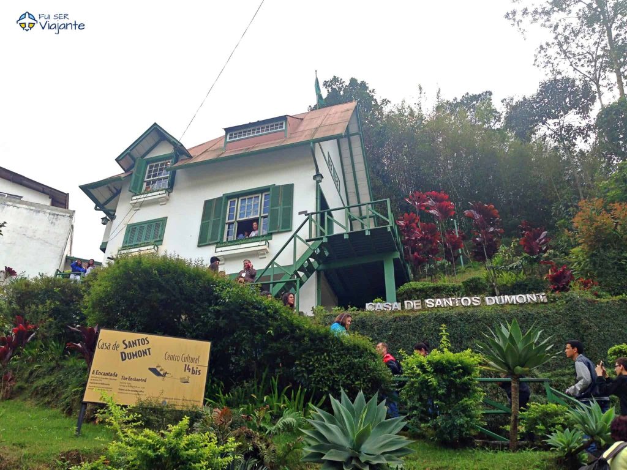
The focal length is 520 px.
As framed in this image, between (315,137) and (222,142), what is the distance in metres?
4.36

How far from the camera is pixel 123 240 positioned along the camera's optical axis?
17062 mm

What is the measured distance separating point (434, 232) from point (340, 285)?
354cm

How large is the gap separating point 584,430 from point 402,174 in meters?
25.2

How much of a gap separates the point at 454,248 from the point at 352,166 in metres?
5.95

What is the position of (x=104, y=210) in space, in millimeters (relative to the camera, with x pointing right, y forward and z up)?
(-7426, 18406, 859)

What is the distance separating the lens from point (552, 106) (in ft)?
94.8

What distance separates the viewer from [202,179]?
56.1 ft

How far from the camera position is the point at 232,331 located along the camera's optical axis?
360 inches

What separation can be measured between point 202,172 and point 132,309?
27.7 ft

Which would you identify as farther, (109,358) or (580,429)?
(109,358)

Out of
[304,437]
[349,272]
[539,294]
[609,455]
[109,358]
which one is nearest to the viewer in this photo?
[609,455]

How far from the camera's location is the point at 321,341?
8.41 meters

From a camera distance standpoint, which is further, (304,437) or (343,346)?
(343,346)

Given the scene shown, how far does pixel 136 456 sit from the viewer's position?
456cm

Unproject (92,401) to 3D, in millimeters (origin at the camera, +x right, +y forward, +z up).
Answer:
(-2811, 6582, -2111)

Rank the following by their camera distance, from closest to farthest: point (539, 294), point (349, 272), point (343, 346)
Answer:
point (343, 346) < point (539, 294) < point (349, 272)

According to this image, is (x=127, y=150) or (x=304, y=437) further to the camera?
(x=127, y=150)

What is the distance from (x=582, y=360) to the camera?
681 centimetres

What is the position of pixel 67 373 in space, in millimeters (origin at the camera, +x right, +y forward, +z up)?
(-4569, 9609, -2571)

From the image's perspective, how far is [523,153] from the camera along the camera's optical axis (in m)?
27.4

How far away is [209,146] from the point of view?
1877 cm

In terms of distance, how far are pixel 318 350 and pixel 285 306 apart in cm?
119
